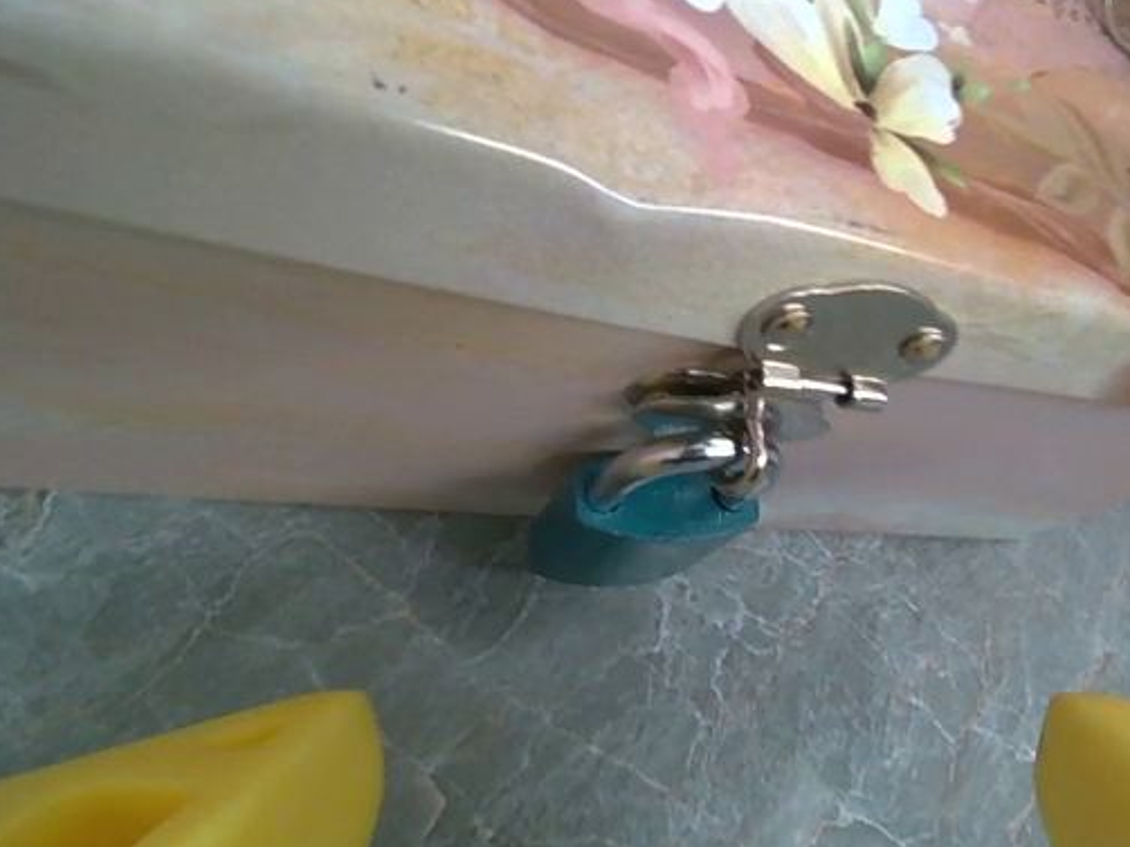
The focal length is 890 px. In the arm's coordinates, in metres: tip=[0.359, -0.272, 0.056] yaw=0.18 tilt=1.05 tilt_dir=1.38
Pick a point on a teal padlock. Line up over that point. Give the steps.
Teal padlock: pixel (641, 522)
Spot straight below the gripper: (551, 770)
Gap right in the picture ≈ -0.006 m (as if seen from straight overhead; perspective puts the point's pixel right of the landing spot)
Gap up in the picture ≈ 0.023 m
Picture right, in the arm's axes = (cos(yaw), sin(yaw)) = (cos(0.18), sin(0.18)) = (0.984, 0.179)
Picture up, in the arm's axes = (-sin(yaw), cos(yaw)) = (-0.179, 0.984)
Move = gap right · picture right + gap up · picture up = -0.006 · (0.984, 0.179) + 0.023 · (-0.179, 0.984) = (-0.010, 0.022) m
New position = tip + move = (0.359, -0.272) + (-0.010, 0.022) = (0.349, -0.250) m
Distance to move = √((-0.010)² + 0.022²) = 0.024 m
Lined up before moving (within 0.02 m)? 0.024 ≥ 0.02, so no
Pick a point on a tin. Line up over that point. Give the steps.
Tin: pixel (326, 385)
Spot straight below the gripper: (551, 770)
Gap right in the picture ≈ -0.044 m
Gap up in the picture ≈ 0.029 m
Picture right, in the arm's axes = (cos(yaw), sin(yaw)) = (cos(0.18), sin(0.18)) = (0.984, 0.179)
Picture up, in the arm's axes = (-sin(yaw), cos(yaw)) = (-0.179, 0.984)
Move = gap right · picture right + gap up · picture up = -0.044 · (0.984, 0.179) + 0.029 · (-0.179, 0.984) = (-0.048, 0.021) m
New position = tip + move = (0.359, -0.272) + (-0.048, 0.021) = (0.311, -0.251) m
Distance to move = √((-0.048)² + 0.021²) = 0.052 m
Lined up before moving (within 0.02 m)? 0.052 ≥ 0.02, so no
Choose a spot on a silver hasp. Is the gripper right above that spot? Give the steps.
Silver hasp: pixel (854, 333)
Spot straight below the gripper: (551, 770)
Gap right in the picture ≈ -0.005 m (as if seen from straight overhead; perspective puts the point's pixel right of the landing spot)
Gap up in the picture ≈ 0.029 m
Picture right, in the arm's axes = (cos(yaw), sin(yaw)) = (cos(0.18), sin(0.18)) = (0.984, 0.179)
Picture up, in the arm's axes = (-sin(yaw), cos(yaw)) = (-0.179, 0.984)
Move = gap right · picture right + gap up · picture up = -0.005 · (0.984, 0.179) + 0.029 · (-0.179, 0.984) = (-0.010, 0.028) m
New position = tip + move = (0.359, -0.272) + (-0.010, 0.028) = (0.349, -0.244) m
Distance to move = √((-0.010)² + 0.028²) = 0.030 m
Lined up (within 0.02 m)? 0.030 ≥ 0.02, so no
